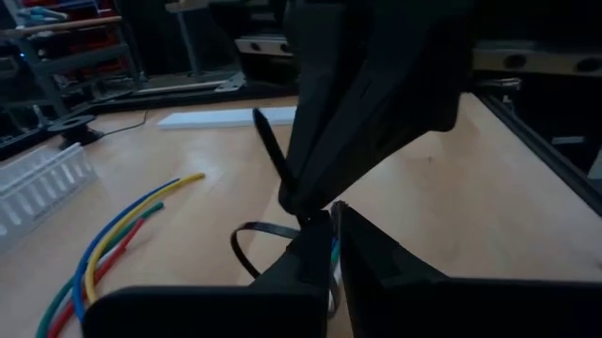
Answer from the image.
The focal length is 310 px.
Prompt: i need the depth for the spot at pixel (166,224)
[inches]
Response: 10.8 in, roughly.

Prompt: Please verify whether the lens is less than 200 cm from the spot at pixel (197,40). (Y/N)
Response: N.

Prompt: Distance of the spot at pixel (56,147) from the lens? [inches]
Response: Roughly 19.7 in from the viewpoint.

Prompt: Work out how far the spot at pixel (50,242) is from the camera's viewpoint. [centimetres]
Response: 27.4 cm from the camera.

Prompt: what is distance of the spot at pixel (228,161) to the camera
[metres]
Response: Maybe 0.368 m.

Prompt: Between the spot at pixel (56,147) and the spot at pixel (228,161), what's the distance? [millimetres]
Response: About 347 mm apart.

